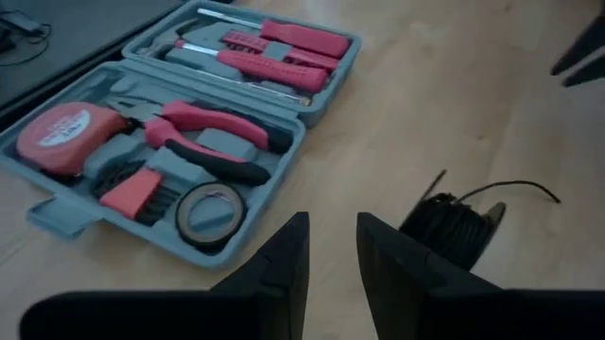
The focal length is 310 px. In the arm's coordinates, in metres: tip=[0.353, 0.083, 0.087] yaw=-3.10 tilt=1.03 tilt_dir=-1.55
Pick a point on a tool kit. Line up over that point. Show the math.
Tool kit: pixel (158, 146)
Going straight down, the gripper lands at: (316, 301)
Gap right in the image ~ -0.116 m
Gap up in the image ~ 0.104 m
Image right, in the arm's axes = (cos(yaw), sin(yaw)) = (cos(-3.10), sin(-3.10)) = (-0.999, -0.042)
Image up, in the arm's axes = (-sin(yaw), cos(yaw)) = (0.042, -0.999)
Move = gap right * image right + gap up * image up = -0.116 * (-0.999, -0.042) + 0.104 * (0.042, -0.999) = (0.120, -0.099) m
Goal = tip + move = (0.353, 0.083) + (0.120, -0.099) = (0.473, -0.016) m
Length of the move = sqrt(0.120**2 + (-0.099)**2) = 0.156 m
Lined up before moving (within 0.02 m)? 0.156 >= 0.02, so no
